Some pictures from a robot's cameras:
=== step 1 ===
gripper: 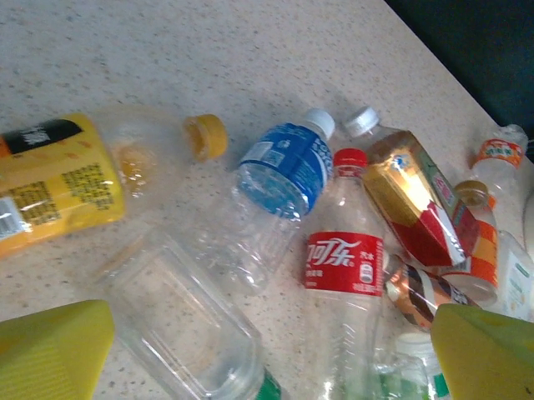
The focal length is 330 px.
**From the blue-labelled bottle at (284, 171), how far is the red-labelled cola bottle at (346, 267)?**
8.8 cm.

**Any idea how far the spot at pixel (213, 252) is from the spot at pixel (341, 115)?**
20.7 cm.

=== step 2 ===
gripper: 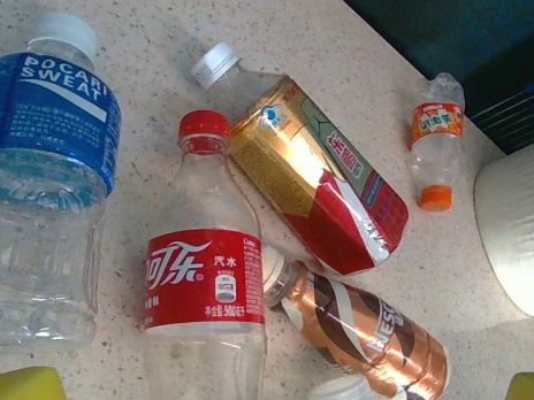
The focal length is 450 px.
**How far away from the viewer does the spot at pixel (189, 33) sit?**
34.1 cm.

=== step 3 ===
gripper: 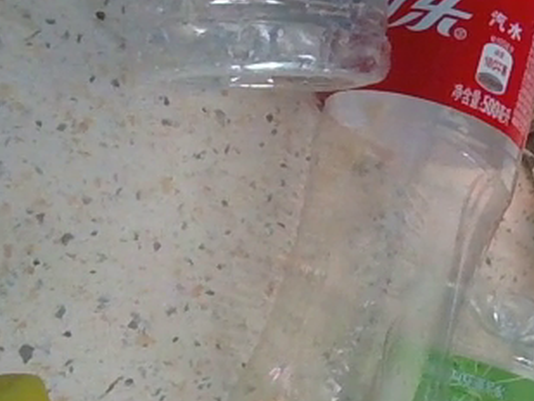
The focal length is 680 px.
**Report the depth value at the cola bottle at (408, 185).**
18.0 cm.

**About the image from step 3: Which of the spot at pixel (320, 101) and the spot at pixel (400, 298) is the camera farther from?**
The spot at pixel (320, 101).

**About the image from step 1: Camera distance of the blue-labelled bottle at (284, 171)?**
21.8 cm.

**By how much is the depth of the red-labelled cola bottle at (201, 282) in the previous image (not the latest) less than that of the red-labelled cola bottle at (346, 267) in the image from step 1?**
3.3 cm.

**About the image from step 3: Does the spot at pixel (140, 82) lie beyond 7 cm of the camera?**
Yes.

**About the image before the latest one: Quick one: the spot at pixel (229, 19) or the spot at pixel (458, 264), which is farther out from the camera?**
The spot at pixel (458, 264).

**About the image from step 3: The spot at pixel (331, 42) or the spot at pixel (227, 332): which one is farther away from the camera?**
The spot at pixel (227, 332).

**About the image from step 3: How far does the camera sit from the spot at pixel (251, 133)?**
20.5 cm.

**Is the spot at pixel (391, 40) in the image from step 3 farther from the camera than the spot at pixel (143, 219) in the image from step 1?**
No.

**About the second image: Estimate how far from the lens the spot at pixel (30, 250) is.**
16.4 cm.

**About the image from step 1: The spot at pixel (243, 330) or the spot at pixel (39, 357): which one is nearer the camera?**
The spot at pixel (39, 357).

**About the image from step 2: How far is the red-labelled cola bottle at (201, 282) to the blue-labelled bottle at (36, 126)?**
9.5 cm.

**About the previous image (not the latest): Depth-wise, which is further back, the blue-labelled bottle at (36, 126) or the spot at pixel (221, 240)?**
The spot at pixel (221, 240).

